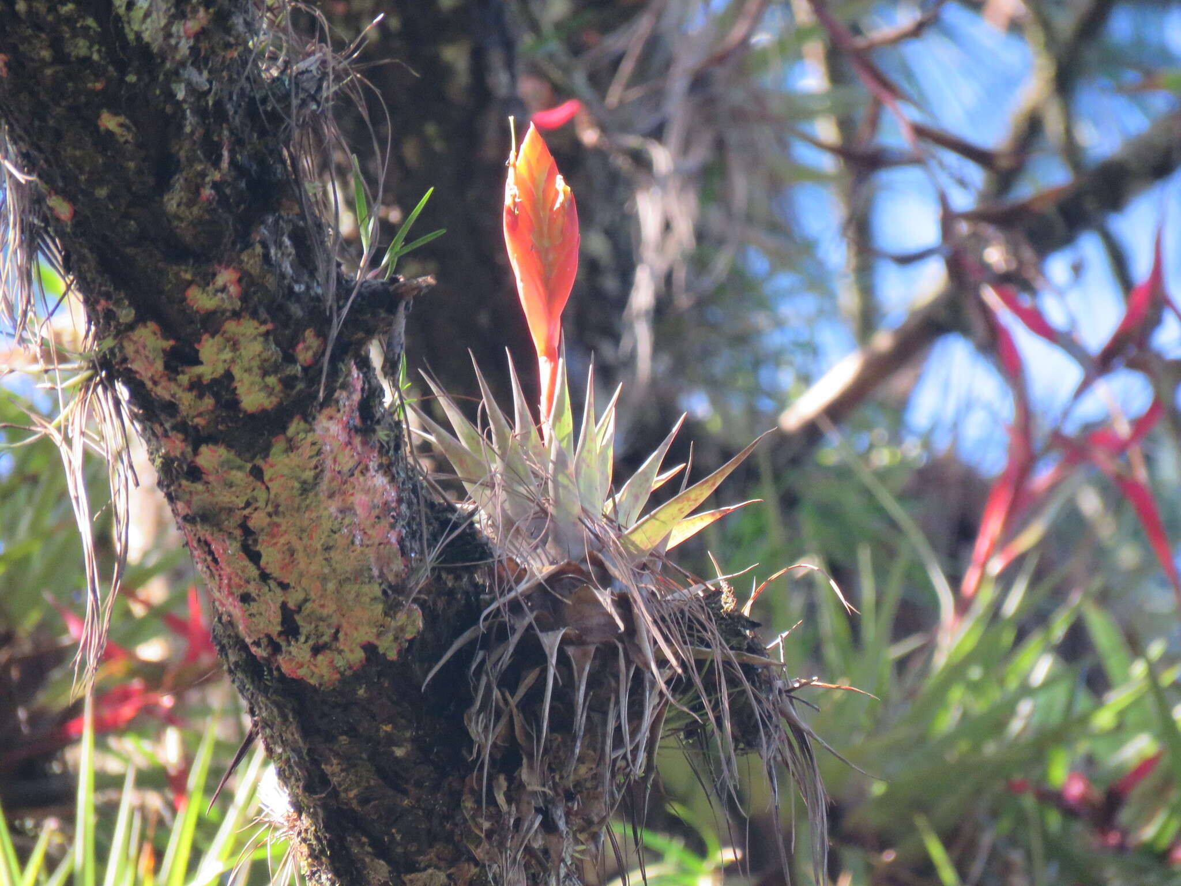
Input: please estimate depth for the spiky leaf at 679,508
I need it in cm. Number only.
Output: 58.5
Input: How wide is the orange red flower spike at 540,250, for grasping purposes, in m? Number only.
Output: 0.027
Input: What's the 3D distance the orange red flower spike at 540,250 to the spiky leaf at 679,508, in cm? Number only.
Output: 11.9
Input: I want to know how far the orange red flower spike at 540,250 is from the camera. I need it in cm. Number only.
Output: 56.9
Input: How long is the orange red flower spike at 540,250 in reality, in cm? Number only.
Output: 11.8
